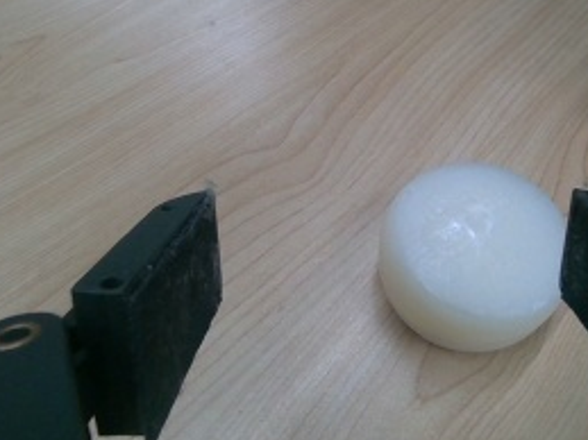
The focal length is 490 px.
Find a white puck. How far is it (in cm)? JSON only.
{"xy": [473, 255], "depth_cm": 15.9}
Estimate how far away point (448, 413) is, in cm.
16.6
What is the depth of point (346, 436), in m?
0.16
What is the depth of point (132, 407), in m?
0.07
